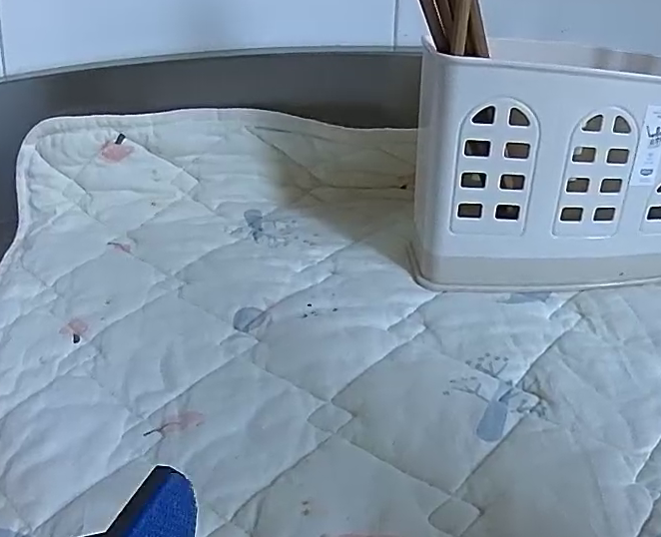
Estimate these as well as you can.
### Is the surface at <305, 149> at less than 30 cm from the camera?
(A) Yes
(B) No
B

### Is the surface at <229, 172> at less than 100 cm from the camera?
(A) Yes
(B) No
A

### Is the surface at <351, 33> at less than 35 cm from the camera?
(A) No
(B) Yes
A

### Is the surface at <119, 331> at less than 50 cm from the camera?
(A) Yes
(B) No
A

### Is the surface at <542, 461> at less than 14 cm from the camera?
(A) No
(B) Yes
A

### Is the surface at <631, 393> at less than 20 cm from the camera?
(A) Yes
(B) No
B

